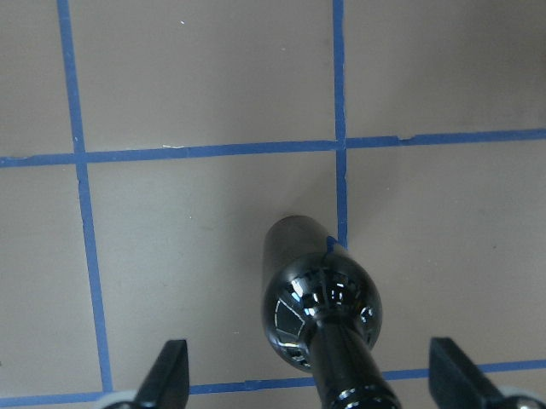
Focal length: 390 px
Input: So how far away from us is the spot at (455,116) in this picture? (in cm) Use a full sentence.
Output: The spot at (455,116) appears at a camera distance of 37.2 centimeters.
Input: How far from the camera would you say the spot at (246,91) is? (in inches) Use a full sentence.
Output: The range from the camera to the spot at (246,91) is 14.2 inches.
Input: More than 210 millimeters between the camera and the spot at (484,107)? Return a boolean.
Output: true
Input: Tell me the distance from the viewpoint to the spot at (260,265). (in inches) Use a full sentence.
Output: The spot at (260,265) is at a depth of 15.2 inches.
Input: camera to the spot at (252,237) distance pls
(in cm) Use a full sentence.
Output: From the lens, the spot at (252,237) is about 38.1 centimeters away.
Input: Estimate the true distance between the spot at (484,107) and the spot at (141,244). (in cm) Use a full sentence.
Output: The 3D distance between the spot at (484,107) and the spot at (141,244) comes to 35.1 centimeters.
